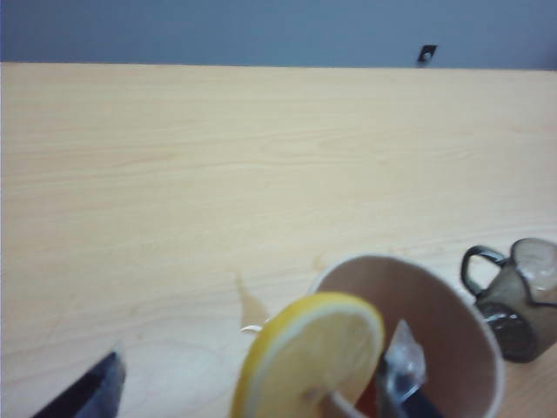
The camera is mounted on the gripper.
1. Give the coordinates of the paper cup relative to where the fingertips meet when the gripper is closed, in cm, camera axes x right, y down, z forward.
(7.8, 1.6, 6.9)
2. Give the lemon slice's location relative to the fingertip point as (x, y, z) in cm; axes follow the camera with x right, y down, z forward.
(1.6, 0.5, 2.2)
